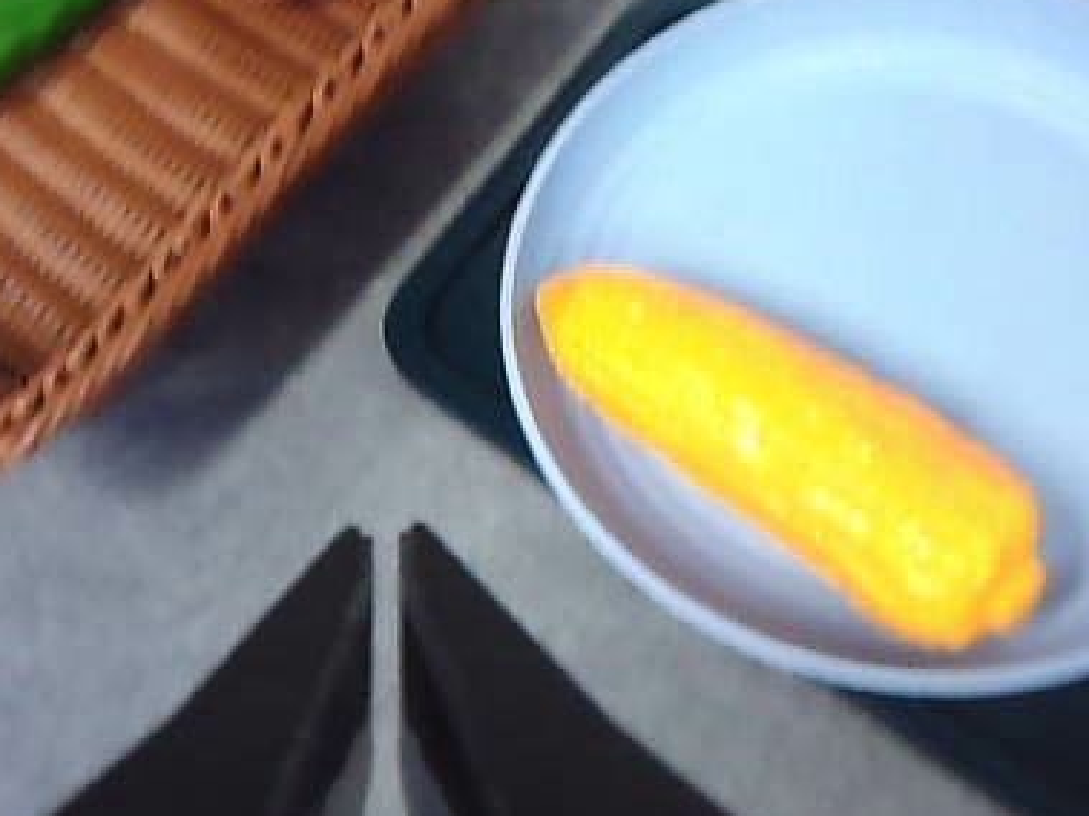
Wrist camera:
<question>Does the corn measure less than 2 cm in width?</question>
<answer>Nope</answer>
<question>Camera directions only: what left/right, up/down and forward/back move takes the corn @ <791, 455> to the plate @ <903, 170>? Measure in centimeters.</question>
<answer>Right 5.5 cm, up 7.0 cm, forward 7.2 cm</answer>
